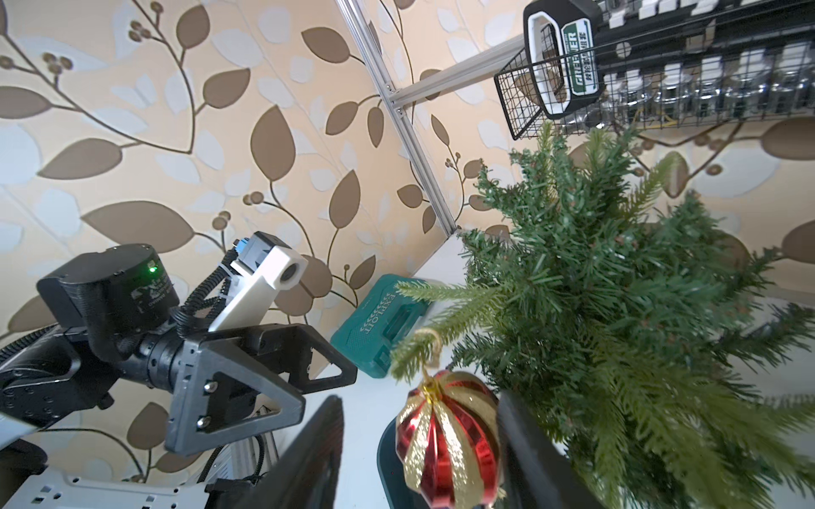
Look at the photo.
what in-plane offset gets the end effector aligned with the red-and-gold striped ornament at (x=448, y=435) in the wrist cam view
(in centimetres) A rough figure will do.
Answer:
2 to the right, 5 down
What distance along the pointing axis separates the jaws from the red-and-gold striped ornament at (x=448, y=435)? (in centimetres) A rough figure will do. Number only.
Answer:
2
